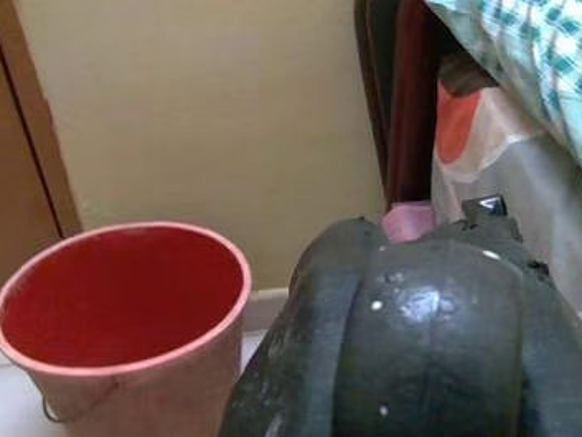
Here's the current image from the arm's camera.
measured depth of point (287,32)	0.871 m
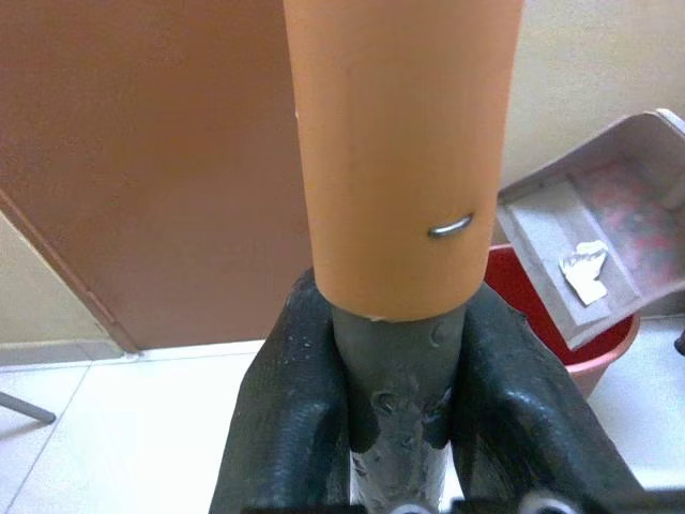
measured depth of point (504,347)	0.064 m
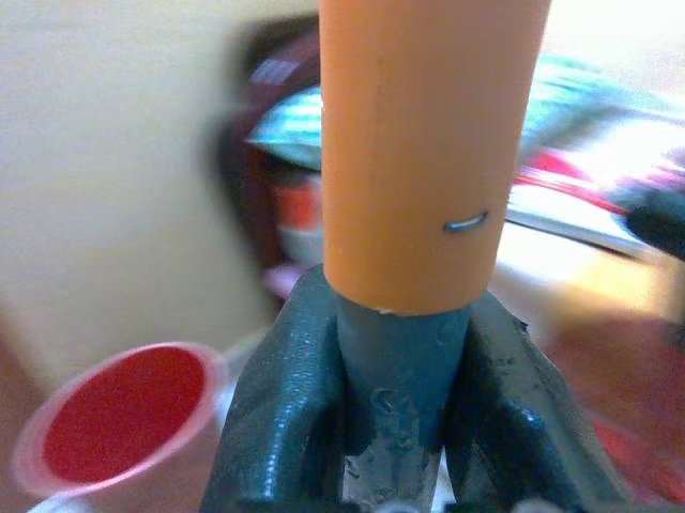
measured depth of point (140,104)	0.767 m
